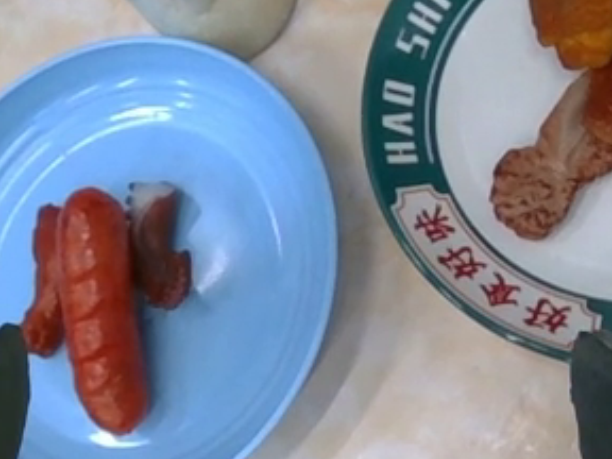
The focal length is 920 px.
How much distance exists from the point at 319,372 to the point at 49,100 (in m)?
0.172

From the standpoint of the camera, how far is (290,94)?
0.389 m

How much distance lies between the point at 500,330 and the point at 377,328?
56 mm

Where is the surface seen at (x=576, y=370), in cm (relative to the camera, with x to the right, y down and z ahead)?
(4.3, 2.3, 14.7)

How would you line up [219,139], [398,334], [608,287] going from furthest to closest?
[219,139] → [398,334] → [608,287]

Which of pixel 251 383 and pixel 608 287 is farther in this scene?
pixel 251 383

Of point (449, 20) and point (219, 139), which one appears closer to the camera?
point (449, 20)

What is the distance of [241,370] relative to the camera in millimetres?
353

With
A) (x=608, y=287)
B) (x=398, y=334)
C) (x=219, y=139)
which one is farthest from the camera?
(x=219, y=139)

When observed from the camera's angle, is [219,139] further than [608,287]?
Yes

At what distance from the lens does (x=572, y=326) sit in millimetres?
308

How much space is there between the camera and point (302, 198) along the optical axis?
1.166 feet

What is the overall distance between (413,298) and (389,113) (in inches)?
2.78

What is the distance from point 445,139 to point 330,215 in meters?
0.054

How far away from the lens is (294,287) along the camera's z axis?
353 millimetres

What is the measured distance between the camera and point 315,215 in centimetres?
34.6

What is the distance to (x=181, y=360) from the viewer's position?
363mm

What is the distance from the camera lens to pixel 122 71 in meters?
0.397

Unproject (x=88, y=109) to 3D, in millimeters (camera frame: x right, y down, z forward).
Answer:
(-95, -53, 405)

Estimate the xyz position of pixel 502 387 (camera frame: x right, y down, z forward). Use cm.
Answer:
(7.0, 5.6, 32.7)

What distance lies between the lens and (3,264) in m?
0.405

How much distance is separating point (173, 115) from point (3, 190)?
3.36 inches

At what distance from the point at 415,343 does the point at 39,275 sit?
0.519 ft
